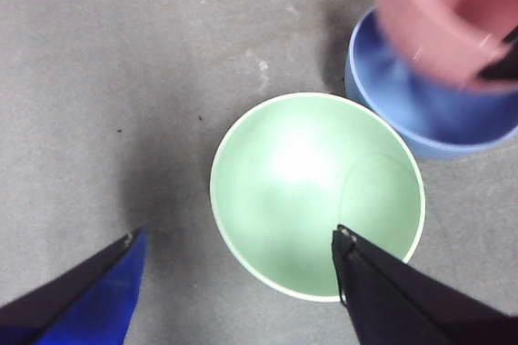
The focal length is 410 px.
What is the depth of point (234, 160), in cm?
32.4
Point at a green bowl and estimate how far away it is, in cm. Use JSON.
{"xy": [315, 192], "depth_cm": 35.9}
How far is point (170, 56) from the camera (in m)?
0.42
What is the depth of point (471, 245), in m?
0.36
